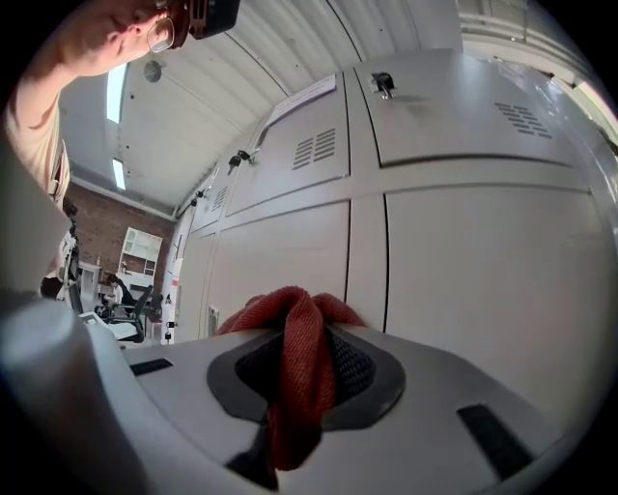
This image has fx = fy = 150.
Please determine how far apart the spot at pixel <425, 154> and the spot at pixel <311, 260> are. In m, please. About 0.147 meters.
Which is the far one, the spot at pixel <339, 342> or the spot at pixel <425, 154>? Looks like the spot at pixel <425, 154>.
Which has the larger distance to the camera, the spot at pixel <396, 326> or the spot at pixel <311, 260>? The spot at pixel <311, 260>.
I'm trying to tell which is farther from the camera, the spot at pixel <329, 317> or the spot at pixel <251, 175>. The more distant is the spot at pixel <251, 175>.
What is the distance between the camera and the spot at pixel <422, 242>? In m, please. Approximately 0.091 meters.
